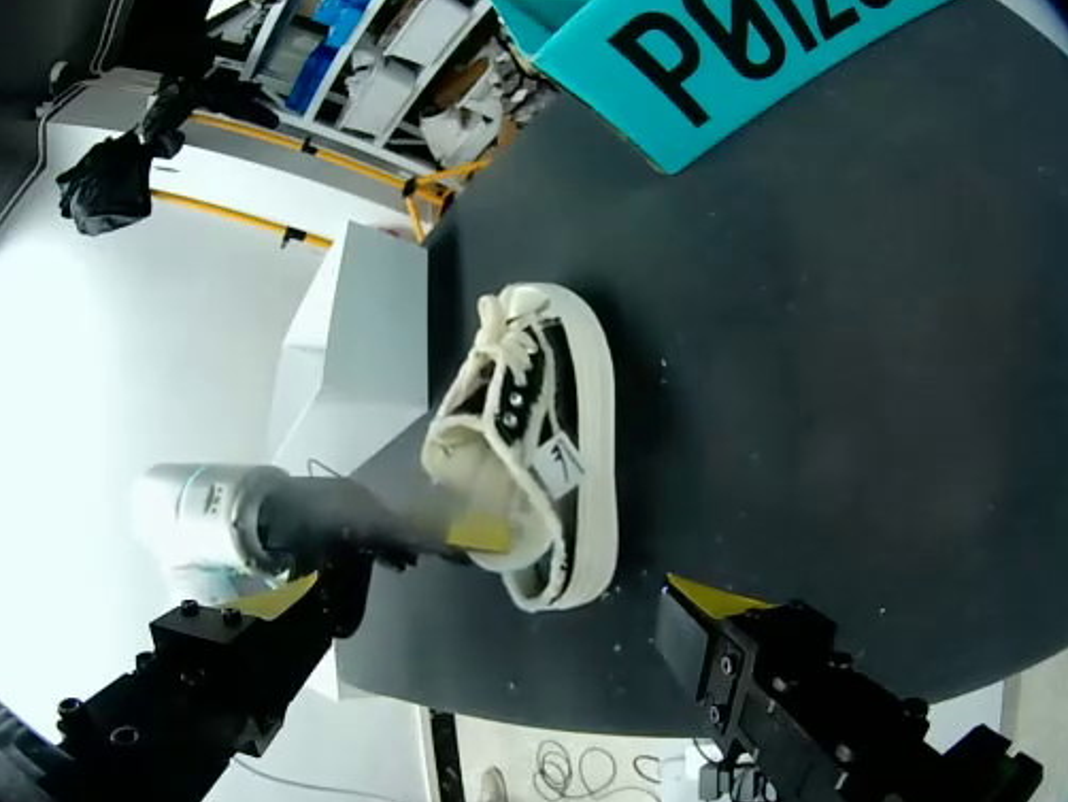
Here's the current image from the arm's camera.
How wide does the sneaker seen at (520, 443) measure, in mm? 140
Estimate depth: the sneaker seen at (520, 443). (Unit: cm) 28.8
